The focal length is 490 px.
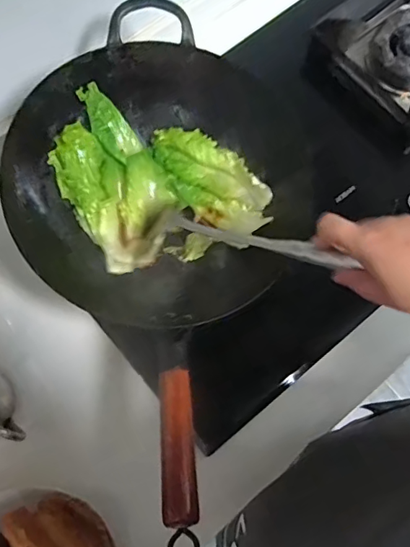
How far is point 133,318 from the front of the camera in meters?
0.529

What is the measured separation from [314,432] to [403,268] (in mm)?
414

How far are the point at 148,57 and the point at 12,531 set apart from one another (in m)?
0.560

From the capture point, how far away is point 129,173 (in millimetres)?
626

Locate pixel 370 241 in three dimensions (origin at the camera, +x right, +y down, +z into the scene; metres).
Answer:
(0.129, -0.024, 0.385)

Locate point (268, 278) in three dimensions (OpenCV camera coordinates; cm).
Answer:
(7.1, 0.7, 55.2)

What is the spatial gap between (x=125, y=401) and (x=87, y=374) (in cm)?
6.4

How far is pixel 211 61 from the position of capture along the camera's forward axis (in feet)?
2.053

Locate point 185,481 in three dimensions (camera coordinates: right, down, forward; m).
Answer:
(-0.018, 0.189, 0.432)

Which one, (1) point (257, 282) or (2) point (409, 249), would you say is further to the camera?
(1) point (257, 282)

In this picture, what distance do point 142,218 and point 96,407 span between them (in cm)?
25.9

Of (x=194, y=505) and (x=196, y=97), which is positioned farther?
(x=196, y=97)

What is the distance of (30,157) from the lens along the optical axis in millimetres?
576

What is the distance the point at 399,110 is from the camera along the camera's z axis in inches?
30.11

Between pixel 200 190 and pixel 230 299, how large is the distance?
0.173 metres

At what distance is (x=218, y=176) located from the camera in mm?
640

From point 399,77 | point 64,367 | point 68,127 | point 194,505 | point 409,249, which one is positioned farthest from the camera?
point 399,77

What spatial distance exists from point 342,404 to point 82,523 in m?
0.389

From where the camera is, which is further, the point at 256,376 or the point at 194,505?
the point at 256,376

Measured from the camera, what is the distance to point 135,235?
2.044 feet

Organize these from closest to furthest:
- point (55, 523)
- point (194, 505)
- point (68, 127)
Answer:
point (194, 505) → point (55, 523) → point (68, 127)

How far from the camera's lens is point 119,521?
23.67 inches

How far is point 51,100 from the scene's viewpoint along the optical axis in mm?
594
